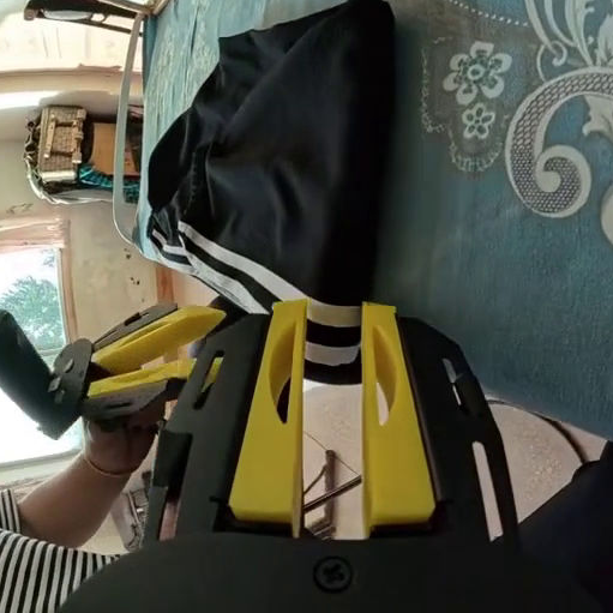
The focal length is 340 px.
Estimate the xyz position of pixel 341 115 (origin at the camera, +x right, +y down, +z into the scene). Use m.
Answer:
(0.025, -0.152, 0.244)

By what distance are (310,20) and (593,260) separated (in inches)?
12.92

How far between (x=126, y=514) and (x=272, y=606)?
5.543 m

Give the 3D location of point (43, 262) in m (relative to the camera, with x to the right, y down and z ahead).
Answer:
(-3.177, -0.543, 3.371)

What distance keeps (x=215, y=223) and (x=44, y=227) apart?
4044mm

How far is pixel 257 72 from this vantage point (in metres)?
0.397

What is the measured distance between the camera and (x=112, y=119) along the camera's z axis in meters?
2.787

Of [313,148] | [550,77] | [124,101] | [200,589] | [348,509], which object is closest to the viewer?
[200,589]

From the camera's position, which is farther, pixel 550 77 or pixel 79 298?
pixel 79 298

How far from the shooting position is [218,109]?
501mm

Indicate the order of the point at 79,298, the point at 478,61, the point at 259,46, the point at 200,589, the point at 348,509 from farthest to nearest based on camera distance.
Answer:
the point at 79,298
the point at 348,509
the point at 259,46
the point at 478,61
the point at 200,589

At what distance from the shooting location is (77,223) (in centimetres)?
342.5

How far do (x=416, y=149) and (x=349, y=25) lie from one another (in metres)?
0.123

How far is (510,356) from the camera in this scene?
0.176 m

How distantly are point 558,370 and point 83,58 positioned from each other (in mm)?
3100

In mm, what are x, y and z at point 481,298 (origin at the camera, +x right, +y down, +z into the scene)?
(107, -6, 189)

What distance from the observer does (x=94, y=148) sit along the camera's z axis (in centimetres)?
266.6

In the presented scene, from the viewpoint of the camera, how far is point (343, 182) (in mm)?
249

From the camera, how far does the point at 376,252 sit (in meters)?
0.260

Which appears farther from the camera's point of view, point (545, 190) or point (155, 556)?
point (545, 190)

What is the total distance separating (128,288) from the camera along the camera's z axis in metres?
4.013

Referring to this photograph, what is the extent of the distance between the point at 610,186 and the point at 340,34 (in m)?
0.232

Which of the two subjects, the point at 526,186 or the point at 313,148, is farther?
the point at 313,148
